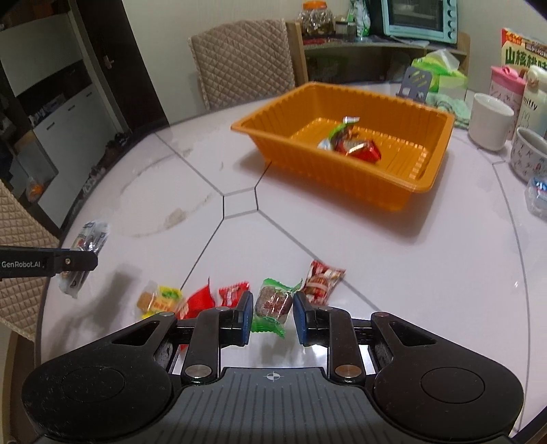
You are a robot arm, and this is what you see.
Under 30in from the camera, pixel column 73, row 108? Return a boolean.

false

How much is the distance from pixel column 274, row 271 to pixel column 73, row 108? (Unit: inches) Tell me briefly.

About 112.1in, straight-line.

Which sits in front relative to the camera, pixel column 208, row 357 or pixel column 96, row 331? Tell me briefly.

Pixel column 208, row 357, it seems.

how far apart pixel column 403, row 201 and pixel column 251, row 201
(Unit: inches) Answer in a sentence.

That's roughly 7.6in.

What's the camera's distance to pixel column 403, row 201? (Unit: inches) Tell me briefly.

Depth: 10.3in.

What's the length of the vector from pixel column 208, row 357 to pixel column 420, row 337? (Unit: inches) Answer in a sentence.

That's roughly 2.6in.

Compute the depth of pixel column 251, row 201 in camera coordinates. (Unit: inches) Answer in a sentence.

It's roughly 13.3in from the lens.

